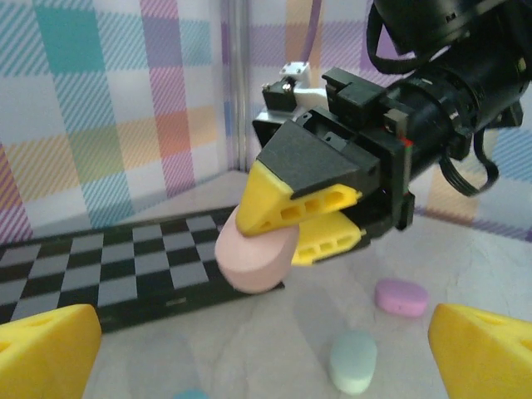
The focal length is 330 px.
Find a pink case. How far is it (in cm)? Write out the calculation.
Position in the image: (403, 298)
Endpoints: (397, 314), (404, 281)
Apparent size = √((404 - 397)² + (314 - 281)²) = 34 px
Physical size ≈ 4.1 cm
Depth = focal length · physical size / apparent size = 330 · 4.1 / 34 = 39.8 cm
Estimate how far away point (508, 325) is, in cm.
7.4
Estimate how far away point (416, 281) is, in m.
0.44
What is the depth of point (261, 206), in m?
0.17
